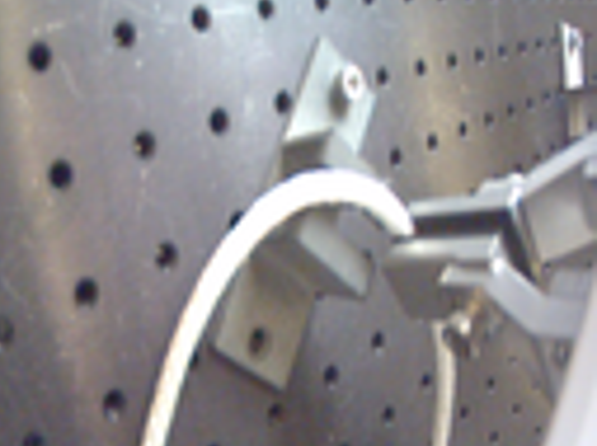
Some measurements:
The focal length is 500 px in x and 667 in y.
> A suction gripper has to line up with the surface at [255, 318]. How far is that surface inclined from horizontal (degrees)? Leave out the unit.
0
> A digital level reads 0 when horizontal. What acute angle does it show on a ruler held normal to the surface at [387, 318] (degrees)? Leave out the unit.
90
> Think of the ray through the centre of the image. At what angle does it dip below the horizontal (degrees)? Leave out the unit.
54
